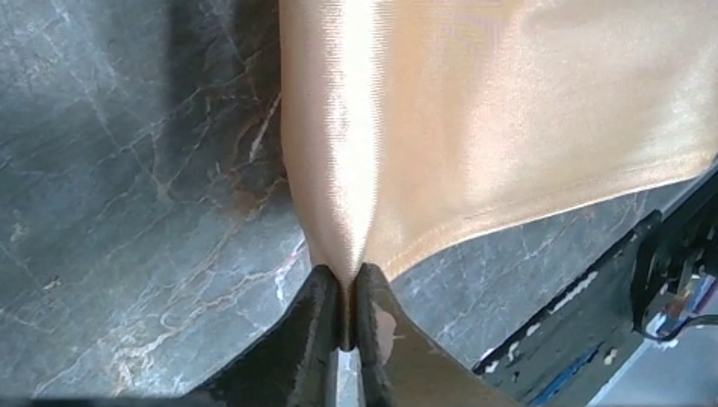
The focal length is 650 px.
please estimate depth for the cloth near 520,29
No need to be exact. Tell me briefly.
Looking through the camera, the cloth near 520,29 is about 201 millimetres away.
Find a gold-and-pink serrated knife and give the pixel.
This photo doesn't show any gold-and-pink serrated knife.
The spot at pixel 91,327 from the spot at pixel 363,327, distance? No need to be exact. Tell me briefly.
From the spot at pixel 91,327 to the spot at pixel 363,327 it is 76 millimetres.
